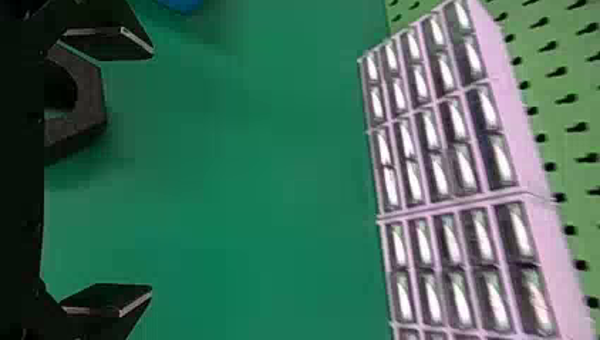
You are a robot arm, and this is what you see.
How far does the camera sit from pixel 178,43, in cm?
The camera is separated from pixel 178,43 by 36.4 cm.

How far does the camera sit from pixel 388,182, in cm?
The camera is separated from pixel 388,182 by 52.0 cm.

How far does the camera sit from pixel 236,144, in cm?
The camera is separated from pixel 236,144 by 37.9 cm.

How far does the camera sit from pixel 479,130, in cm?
The camera is separated from pixel 479,130 by 42.3 cm.

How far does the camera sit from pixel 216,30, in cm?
The camera is separated from pixel 216,30 by 40.8 cm.

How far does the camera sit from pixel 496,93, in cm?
The camera is separated from pixel 496,93 by 42.7 cm.

